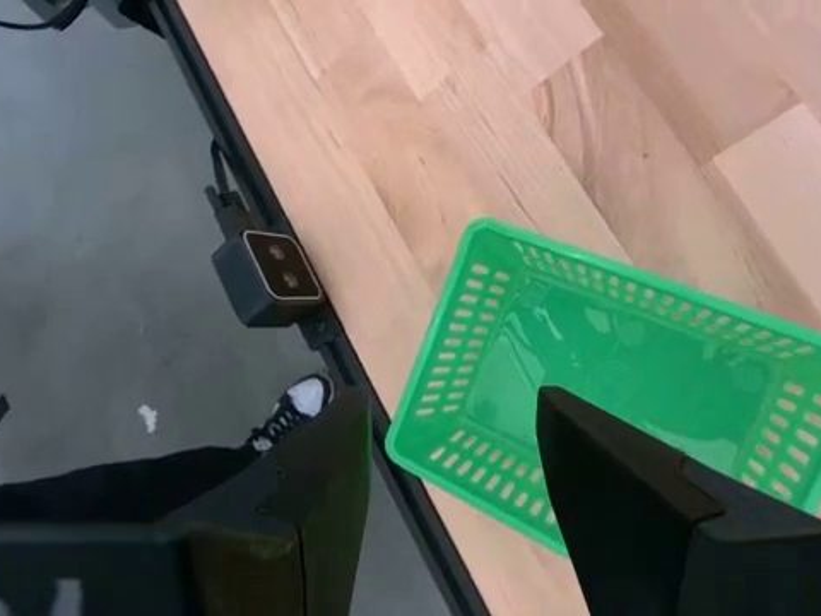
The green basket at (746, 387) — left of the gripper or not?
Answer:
No.
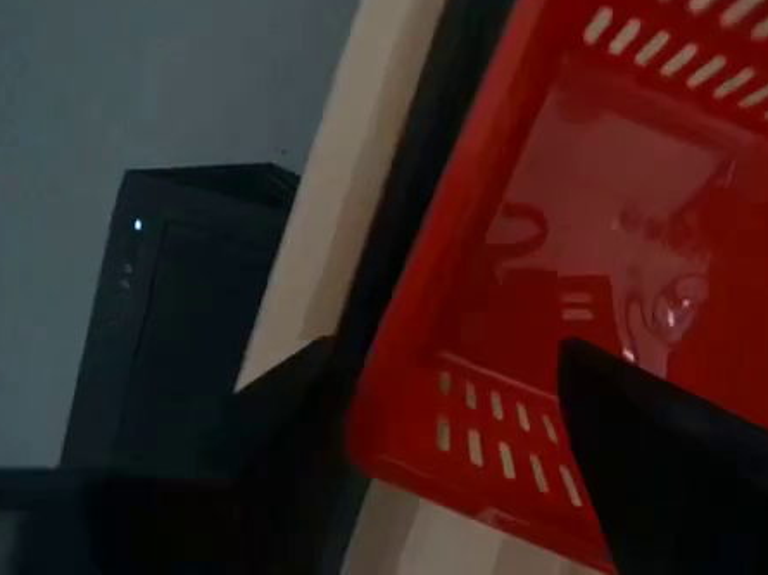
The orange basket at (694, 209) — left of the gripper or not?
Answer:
No.
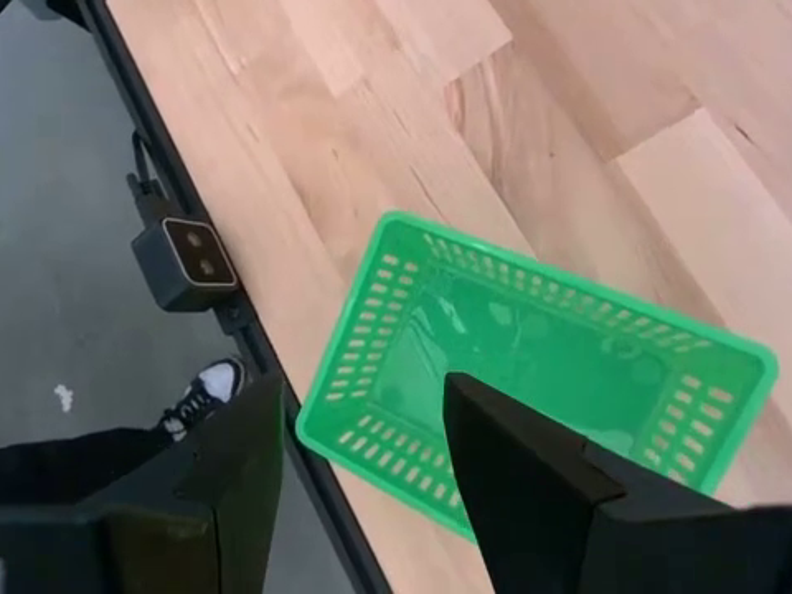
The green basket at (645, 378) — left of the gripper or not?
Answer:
No.
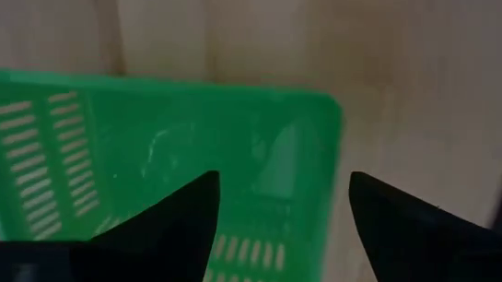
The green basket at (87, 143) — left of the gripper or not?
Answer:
Yes.
